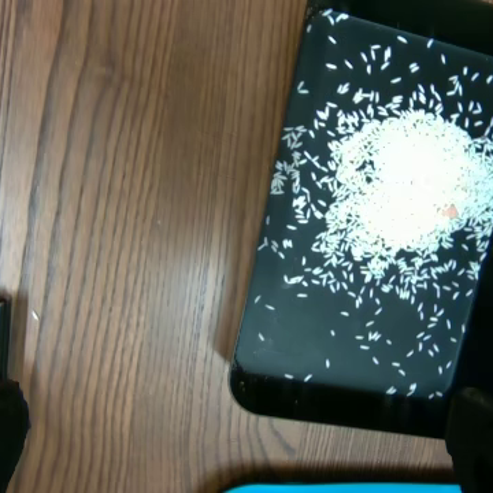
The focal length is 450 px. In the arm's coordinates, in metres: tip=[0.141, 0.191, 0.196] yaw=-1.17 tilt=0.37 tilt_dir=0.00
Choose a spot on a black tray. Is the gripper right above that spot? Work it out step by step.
Black tray: at (314, 375)
Where the gripper would land: (190, 260)
Offset right in the image: about 0.088 m
Offset up in the image: about -0.083 m
Image right, in the arm's axes = (cos(yaw), sin(yaw)) = (cos(-1.17), sin(-1.17)) = (0.390, -0.921)
Image up, in the arm's axes = (-sin(yaw), cos(yaw)) = (0.921, 0.390)
Move = offset right * image right + offset up * image up = 0.088 * (0.390, -0.921) + (-0.083) * (0.921, 0.390) = (-0.042, -0.113) m
Goal = tip + move = (0.141, 0.191) + (-0.042, -0.113) = (0.099, 0.078) m
Length of the move = sqrt((-0.042)^2 + (-0.113)^2) = 0.121 m
Lined up (within 0.02 m)? 0.121 >= 0.02, so no
